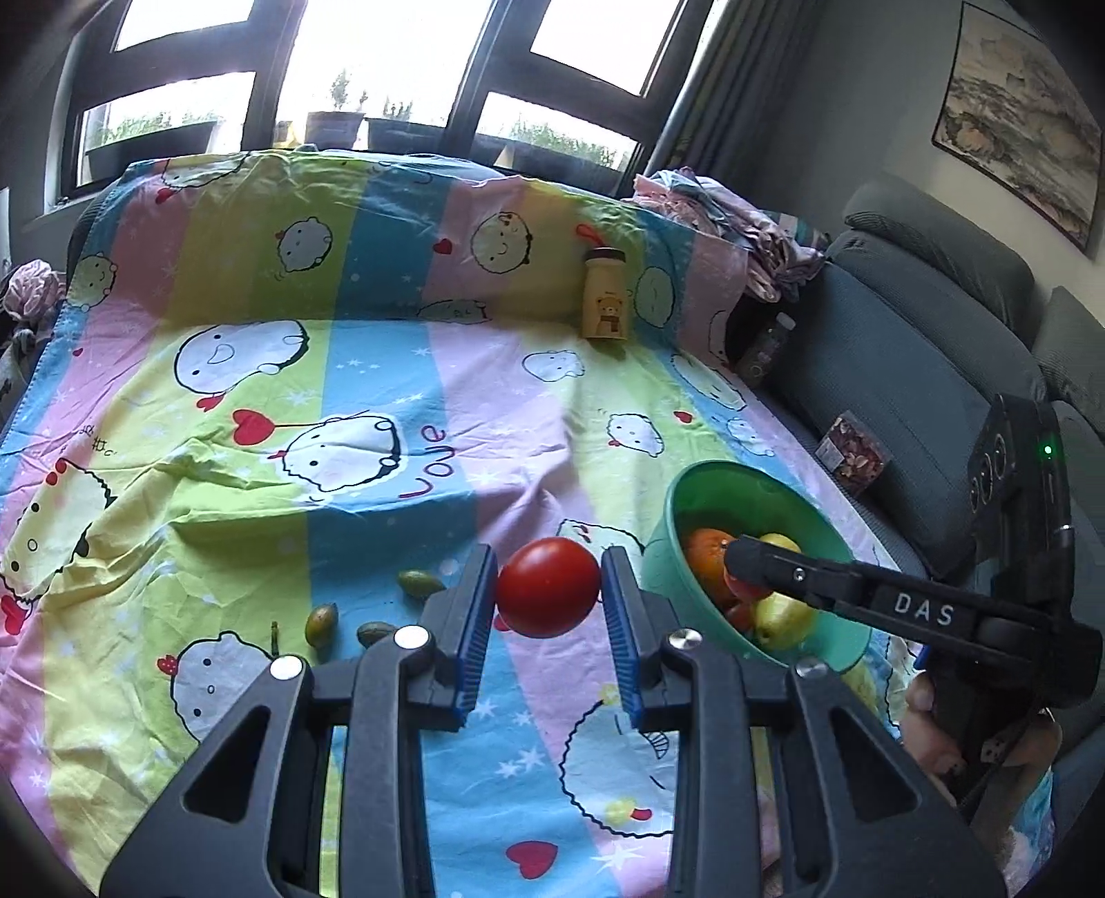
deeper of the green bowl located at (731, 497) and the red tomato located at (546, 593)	The green bowl
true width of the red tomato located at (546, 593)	0.032 m
